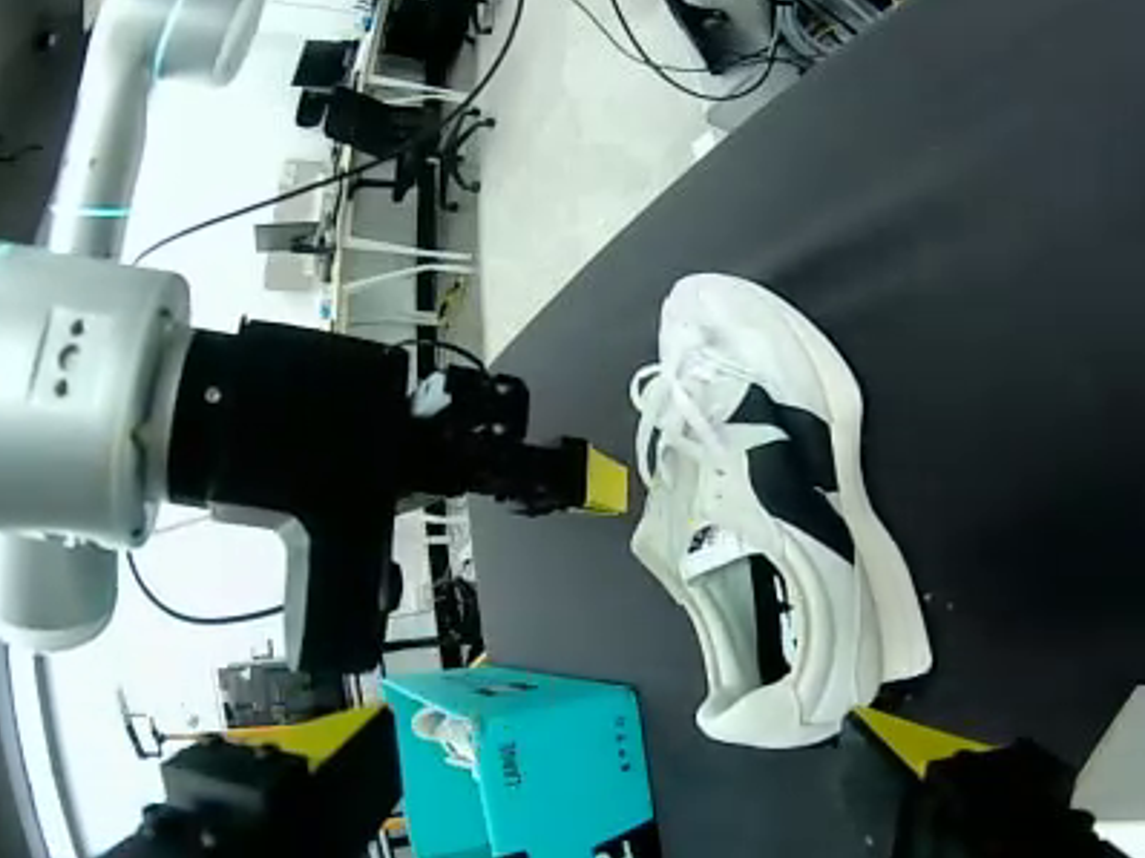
* **the shoe located at (x=758, y=534) est. width:** 13.2 centimetres.
* **range to the teal shoebox located at (x=533, y=836):** 44.1 centimetres.
* **direct distance the teal shoebox located at (x=533, y=836)–the shoe located at (x=758, y=534):** 33.4 centimetres.
* **camera range to the shoe located at (x=758, y=534):** 27.3 centimetres.
